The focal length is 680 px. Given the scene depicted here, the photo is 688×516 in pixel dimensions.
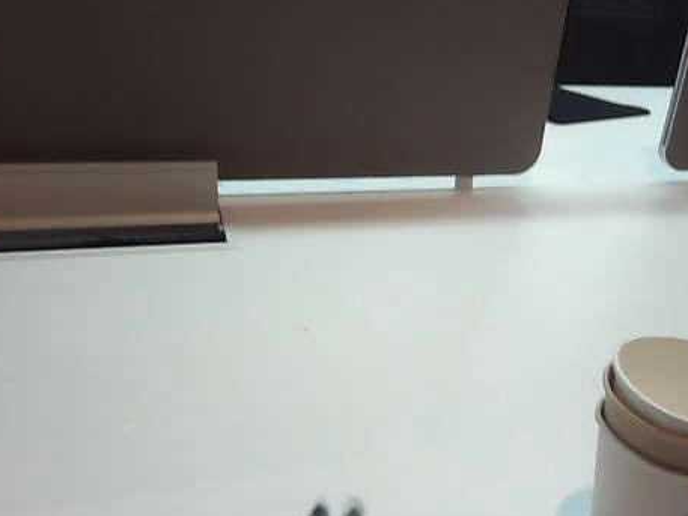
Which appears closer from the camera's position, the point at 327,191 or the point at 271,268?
the point at 271,268

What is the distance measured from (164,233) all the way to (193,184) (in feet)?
0.242

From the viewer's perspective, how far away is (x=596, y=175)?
979 millimetres

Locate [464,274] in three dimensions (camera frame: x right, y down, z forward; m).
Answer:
(0.117, 0.016, 0.654)

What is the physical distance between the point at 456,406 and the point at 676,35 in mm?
2419

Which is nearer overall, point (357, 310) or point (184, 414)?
point (184, 414)

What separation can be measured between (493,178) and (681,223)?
25.1cm

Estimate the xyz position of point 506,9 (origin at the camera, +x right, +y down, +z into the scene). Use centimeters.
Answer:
(18.9, -28.9, 78.6)

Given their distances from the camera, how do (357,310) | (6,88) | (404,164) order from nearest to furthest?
(357,310) → (6,88) → (404,164)

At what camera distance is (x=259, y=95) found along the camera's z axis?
766 millimetres

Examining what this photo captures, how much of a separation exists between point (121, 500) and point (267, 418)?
0.099m

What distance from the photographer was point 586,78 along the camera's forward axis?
2.457 metres

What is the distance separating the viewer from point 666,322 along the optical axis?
58.0cm

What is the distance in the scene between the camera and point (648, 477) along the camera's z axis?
292 mm

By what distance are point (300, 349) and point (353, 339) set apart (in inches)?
1.72

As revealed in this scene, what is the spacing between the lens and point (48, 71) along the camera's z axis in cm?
70.8

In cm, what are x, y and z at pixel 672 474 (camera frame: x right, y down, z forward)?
(14.0, 9.3, 28.2)

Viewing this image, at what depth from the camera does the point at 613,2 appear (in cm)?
235.8

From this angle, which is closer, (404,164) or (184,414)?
(184,414)

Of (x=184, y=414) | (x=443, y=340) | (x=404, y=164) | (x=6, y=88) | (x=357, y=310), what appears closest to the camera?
(x=184, y=414)

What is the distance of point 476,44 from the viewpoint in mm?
796

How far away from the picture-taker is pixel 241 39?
73.5 centimetres

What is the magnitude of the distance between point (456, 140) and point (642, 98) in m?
0.908
